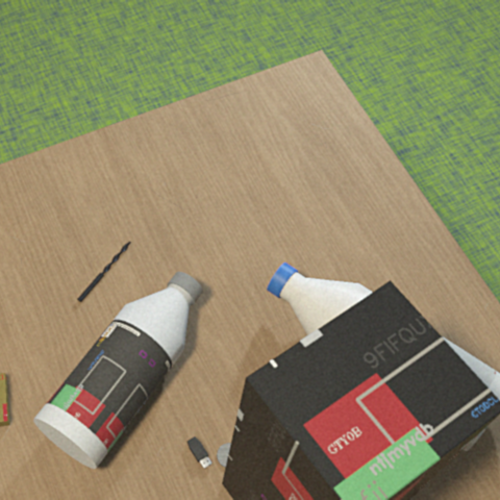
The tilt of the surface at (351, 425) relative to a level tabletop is 0 degrees.
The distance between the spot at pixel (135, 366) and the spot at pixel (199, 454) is 9 centimeters.
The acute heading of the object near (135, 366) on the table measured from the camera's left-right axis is 58 degrees.
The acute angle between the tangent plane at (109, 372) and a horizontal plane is 3 degrees.
